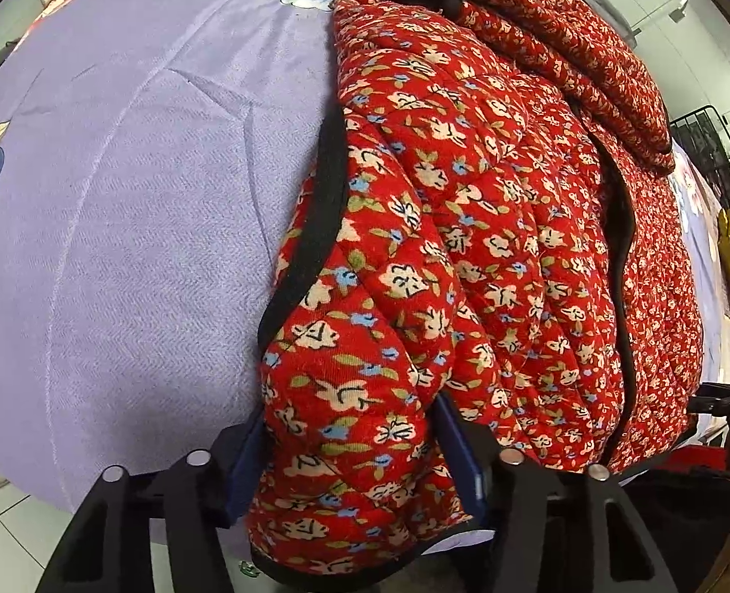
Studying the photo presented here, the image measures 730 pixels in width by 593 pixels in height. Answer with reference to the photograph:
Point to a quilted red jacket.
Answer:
(486, 236)

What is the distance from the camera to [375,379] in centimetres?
8.1

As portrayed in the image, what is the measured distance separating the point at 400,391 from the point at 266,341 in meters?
0.041

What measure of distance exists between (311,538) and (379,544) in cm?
2.4

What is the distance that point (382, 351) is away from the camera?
8.4 cm

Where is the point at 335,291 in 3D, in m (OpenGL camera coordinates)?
(-0.008, 0.001, -0.086)

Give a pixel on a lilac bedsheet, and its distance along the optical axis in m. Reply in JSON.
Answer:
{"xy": [116, 236], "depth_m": 0.092}

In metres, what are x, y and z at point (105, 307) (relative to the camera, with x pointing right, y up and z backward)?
(-0.098, -0.003, -0.089)

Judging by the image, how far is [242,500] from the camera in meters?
0.062

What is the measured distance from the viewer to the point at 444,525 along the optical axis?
0.280 ft

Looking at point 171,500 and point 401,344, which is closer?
point 171,500

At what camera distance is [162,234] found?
0.325 ft

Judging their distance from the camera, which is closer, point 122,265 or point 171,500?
point 171,500

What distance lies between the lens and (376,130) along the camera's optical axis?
0.107m

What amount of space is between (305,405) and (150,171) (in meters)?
0.111

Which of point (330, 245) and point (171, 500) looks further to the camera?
point (330, 245)

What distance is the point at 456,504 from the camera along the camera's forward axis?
86 mm

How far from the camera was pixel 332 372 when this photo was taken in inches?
3.11

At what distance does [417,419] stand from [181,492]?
0.068 meters
